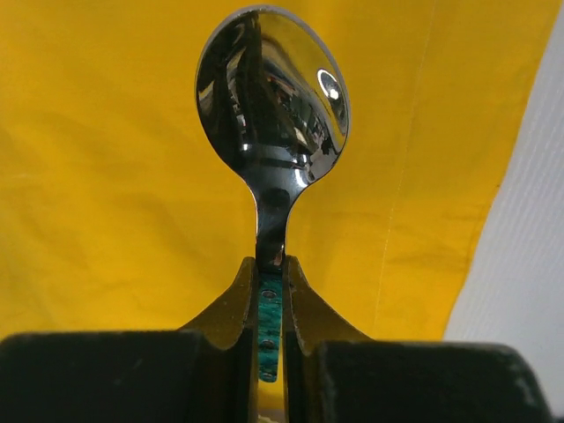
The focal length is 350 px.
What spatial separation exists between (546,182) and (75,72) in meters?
0.22

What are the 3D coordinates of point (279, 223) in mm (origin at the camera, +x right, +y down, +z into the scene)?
(-1, 3, 123)

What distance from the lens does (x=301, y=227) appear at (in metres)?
0.18

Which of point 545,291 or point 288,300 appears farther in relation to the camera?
point 545,291

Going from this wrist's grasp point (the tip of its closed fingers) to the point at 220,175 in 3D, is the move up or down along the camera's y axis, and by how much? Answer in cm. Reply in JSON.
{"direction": "up", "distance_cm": 3.9}

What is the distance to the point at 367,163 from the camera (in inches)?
6.24

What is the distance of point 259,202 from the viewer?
120 millimetres

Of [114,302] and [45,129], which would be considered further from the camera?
[114,302]

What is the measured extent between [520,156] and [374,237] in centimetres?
7.4

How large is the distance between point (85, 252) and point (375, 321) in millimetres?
181

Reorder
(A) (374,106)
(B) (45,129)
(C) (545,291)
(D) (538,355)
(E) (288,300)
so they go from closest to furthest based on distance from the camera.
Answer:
(E) (288,300)
(A) (374,106)
(B) (45,129)
(C) (545,291)
(D) (538,355)

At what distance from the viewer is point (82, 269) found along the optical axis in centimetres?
21.3

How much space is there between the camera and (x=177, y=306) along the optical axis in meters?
0.22

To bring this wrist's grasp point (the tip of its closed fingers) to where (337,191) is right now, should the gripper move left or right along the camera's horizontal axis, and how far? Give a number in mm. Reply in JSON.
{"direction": "right", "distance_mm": 30}

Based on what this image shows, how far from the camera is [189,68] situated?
0.14 metres

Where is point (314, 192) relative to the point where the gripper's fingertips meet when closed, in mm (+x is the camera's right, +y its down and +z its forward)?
(19, -31, 20)

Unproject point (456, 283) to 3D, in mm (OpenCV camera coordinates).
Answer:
(97, 38, 190)

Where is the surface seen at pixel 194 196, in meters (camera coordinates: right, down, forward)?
(-0.045, -0.009, 0.178)

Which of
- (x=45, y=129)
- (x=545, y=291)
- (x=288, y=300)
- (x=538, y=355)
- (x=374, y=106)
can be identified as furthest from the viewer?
(x=538, y=355)

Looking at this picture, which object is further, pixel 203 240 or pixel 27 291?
pixel 27 291

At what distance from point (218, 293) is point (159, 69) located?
0.426 feet

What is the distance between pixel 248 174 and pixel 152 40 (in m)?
0.08

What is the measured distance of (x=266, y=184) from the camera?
117 mm

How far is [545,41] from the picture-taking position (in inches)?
4.99

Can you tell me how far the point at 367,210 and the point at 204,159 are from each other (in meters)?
0.08

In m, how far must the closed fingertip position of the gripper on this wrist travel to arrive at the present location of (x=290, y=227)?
0.04

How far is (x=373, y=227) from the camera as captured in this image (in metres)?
0.18
